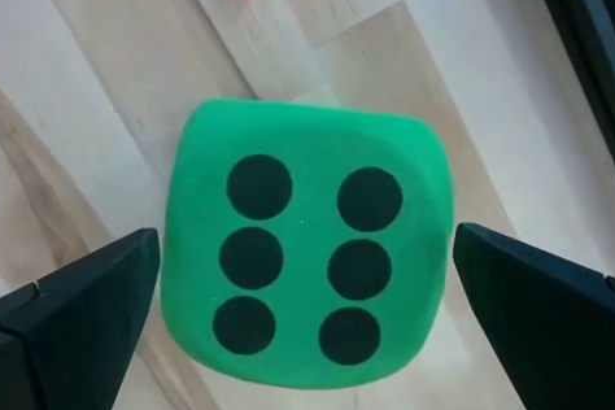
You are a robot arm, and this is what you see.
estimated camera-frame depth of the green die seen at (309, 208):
10.6cm
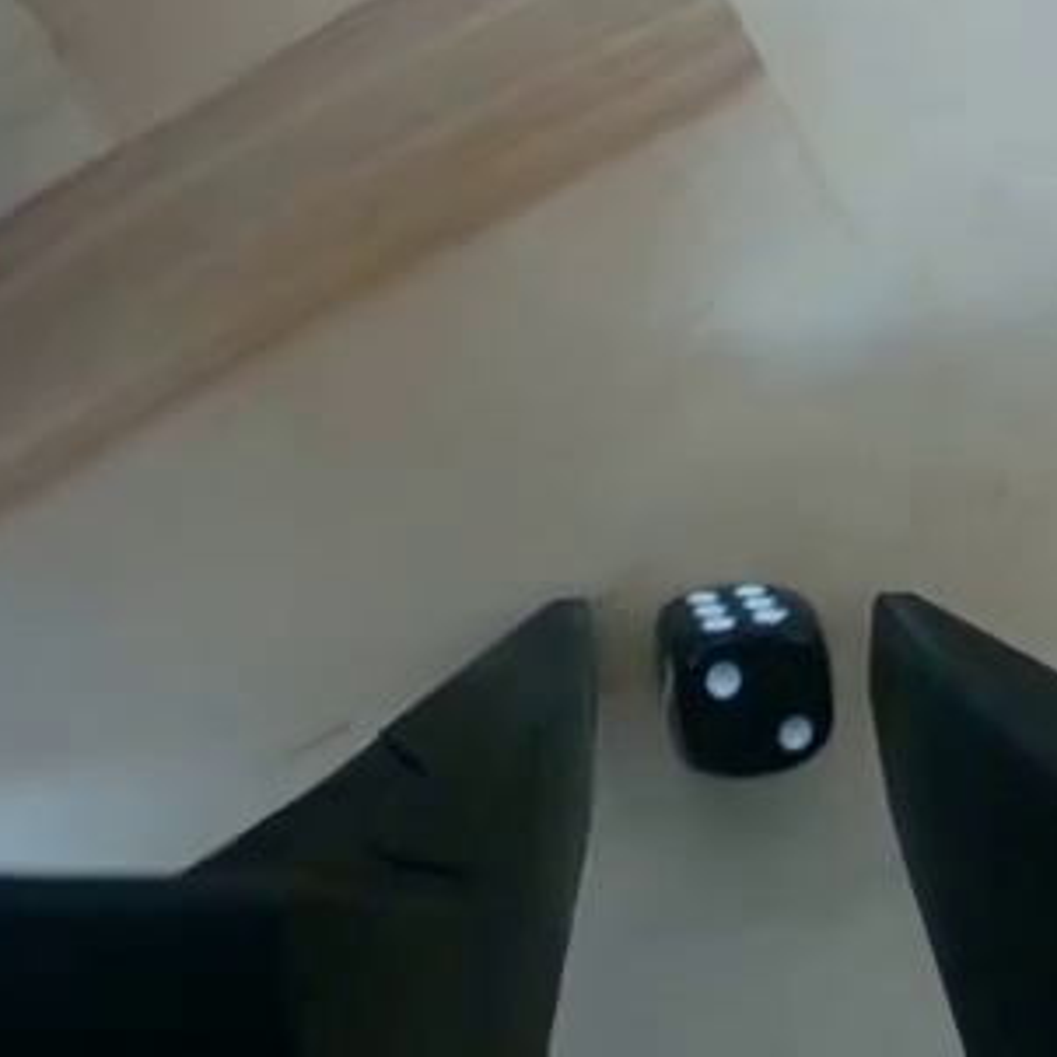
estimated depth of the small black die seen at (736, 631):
10.4cm
